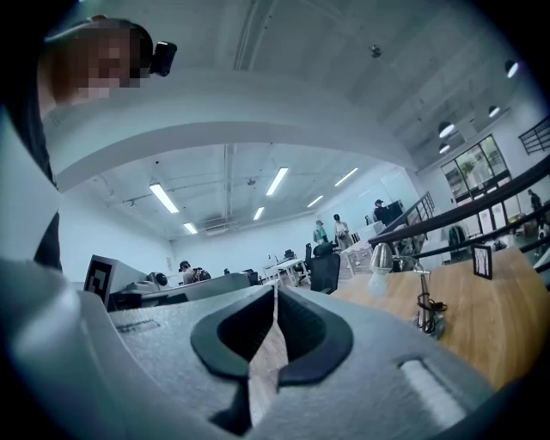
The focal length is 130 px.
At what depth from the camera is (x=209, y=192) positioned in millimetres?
3398

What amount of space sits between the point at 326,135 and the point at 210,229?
518.2 centimetres

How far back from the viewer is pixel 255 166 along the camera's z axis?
3387mm

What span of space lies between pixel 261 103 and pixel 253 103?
0.08 m

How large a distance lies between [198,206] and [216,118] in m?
3.77

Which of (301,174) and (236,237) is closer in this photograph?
(301,174)

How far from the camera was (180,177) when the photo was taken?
8.111ft

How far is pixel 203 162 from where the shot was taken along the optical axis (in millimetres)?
2403

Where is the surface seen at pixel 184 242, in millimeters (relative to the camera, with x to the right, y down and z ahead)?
(-3799, 959, 4664)

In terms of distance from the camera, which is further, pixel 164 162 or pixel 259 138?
pixel 164 162

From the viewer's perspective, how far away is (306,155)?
3.63 meters

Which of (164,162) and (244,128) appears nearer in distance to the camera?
(244,128)

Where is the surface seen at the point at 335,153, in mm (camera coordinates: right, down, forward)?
(1996, -2234, 3877)

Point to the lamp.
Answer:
(420, 296)

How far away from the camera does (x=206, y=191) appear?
3.28 metres

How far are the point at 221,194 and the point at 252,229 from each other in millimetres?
2255

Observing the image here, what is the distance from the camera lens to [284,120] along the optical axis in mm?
929

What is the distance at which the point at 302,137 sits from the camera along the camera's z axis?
1.10 metres
